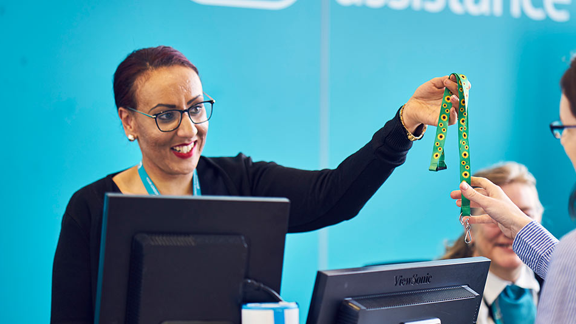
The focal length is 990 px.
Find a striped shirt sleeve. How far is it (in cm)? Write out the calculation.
Position in the image: (534, 247)
Endpoints: (528, 223), (543, 278)
Size in pixels = √((543 - 528)² + (278 - 223)²) = 57 px
Real size ≈ 11.1 cm
Distance from the camera = focal length · real size / size in pixels = 990 · 11.1 / 57 = 192.8 cm
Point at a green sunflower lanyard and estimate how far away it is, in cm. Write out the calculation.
Position in the image: (462, 141)
Endpoints: (451, 73), (466, 243)
Size in pixels = √((466 - 451)² + (243 - 73)²) = 171 px
Real size ≈ 34.8 cm
Distance from the camera = focal length · real size / size in pixels = 990 · 34.8 / 171 = 201.5 cm
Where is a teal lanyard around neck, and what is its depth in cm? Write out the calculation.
Position in the image: (156, 191)
Endpoints: (141, 179), (200, 189)
Size in pixels = √((200 - 141)² + (189 - 179)²) = 60 px
Real size ≈ 13.2 cm
Distance from the camera = focal length · real size / size in pixels = 990 · 13.2 / 60 = 217.8 cm
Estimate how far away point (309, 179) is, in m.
2.25
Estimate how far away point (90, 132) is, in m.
2.94
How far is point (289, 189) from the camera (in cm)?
225.3
